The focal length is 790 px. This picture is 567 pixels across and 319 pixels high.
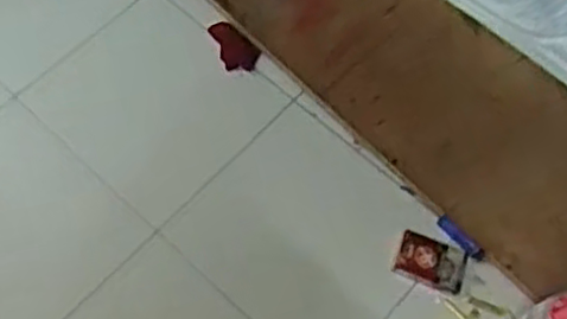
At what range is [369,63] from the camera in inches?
50.10

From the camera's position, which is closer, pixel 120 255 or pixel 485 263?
pixel 120 255

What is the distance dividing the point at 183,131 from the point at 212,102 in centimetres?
7.2

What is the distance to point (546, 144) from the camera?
1266mm

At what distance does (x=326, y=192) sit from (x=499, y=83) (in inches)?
13.63

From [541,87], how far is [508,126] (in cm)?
8.8

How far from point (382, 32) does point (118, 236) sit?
21.23 inches

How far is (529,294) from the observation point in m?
1.149

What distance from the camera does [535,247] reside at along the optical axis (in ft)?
4.002

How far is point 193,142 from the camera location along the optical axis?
116.4cm

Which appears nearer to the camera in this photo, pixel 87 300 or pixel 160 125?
pixel 87 300

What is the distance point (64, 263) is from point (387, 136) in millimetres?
518

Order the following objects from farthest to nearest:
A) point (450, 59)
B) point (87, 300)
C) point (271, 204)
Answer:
point (450, 59)
point (271, 204)
point (87, 300)

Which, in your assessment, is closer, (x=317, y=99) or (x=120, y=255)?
(x=120, y=255)

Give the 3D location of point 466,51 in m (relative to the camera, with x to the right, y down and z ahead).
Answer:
(0.283, -0.172, 1.306)

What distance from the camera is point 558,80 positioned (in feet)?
4.270

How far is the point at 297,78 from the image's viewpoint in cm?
126.0

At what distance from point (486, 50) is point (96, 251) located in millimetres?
690

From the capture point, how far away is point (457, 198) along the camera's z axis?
47.93 inches

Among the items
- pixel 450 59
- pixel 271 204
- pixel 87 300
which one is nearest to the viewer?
pixel 87 300

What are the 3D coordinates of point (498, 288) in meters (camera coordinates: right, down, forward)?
(0.284, 0.172, 1.149)

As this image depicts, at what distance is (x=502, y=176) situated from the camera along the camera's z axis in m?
1.246

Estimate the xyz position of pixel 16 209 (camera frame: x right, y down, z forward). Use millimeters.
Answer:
(-354, 68, 1021)
